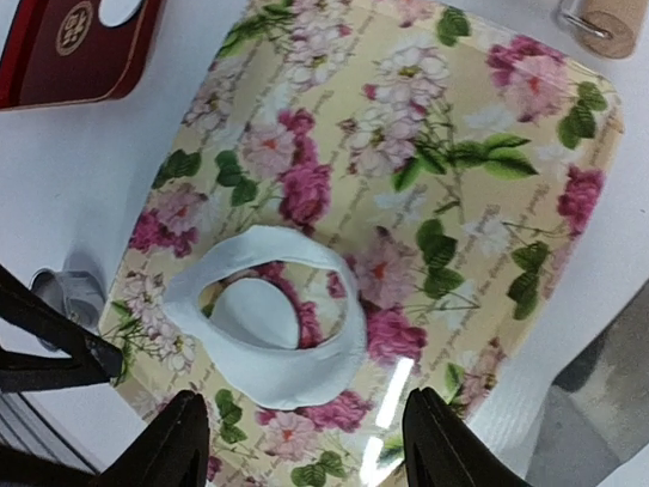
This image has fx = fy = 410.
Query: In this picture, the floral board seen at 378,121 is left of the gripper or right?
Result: Right
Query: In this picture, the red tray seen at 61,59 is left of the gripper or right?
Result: Left
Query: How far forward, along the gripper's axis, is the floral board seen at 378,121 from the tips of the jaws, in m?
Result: 0.136 m
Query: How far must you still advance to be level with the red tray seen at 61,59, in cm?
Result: 28.4 cm
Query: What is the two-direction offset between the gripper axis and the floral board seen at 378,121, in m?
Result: Right by 0.032 m; up by 0.034 m
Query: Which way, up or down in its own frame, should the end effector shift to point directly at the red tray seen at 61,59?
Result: Up
